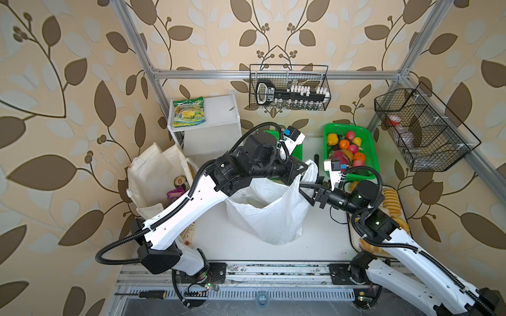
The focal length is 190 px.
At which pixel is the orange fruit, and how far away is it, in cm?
(344, 144), 110.6 cm
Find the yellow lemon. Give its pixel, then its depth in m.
(332, 139), 1.096 m
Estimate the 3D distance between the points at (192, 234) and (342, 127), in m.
0.997
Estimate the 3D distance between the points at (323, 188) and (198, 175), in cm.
34.2
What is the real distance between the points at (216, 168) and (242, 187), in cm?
7.2
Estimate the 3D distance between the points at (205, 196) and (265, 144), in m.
0.169
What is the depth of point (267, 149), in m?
0.434
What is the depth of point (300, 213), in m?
0.662
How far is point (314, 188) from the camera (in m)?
0.562
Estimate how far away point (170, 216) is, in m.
0.395
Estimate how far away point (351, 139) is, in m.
1.147
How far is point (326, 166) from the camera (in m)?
0.577
